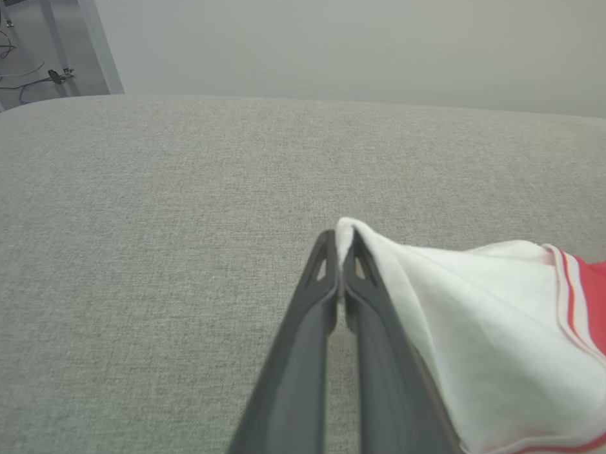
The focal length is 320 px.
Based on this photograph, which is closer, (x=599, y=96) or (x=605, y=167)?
(x=605, y=167)

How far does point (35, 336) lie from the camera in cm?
16.3

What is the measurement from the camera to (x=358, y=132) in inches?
12.08

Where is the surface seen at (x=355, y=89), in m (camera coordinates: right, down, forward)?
(0.102, -0.267, 0.594)

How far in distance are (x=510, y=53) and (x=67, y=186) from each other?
685 millimetres

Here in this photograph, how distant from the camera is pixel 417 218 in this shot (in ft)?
0.713

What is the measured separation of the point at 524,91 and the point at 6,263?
2.548 feet

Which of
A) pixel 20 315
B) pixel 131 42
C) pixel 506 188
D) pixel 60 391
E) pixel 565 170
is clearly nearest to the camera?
pixel 60 391

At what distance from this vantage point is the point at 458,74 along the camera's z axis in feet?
1.835

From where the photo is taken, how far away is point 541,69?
54.1cm

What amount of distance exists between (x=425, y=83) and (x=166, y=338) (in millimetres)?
610

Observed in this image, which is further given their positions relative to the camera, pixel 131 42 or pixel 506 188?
pixel 131 42

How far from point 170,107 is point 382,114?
0.233m

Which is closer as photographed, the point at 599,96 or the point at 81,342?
the point at 81,342

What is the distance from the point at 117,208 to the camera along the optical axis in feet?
0.735

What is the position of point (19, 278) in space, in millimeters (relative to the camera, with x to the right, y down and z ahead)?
(-160, 29, 185)

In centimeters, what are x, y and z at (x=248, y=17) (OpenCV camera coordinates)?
(-9.1, -35.2, 52.0)

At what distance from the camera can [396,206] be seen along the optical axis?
22.6cm

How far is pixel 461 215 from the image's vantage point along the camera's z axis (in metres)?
0.221

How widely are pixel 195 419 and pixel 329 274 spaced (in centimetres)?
10.4

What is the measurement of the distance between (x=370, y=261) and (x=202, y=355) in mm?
110

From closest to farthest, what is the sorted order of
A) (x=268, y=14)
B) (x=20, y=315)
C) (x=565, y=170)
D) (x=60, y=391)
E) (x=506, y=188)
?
(x=60, y=391), (x=20, y=315), (x=506, y=188), (x=565, y=170), (x=268, y=14)

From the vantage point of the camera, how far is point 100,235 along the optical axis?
0.207 m
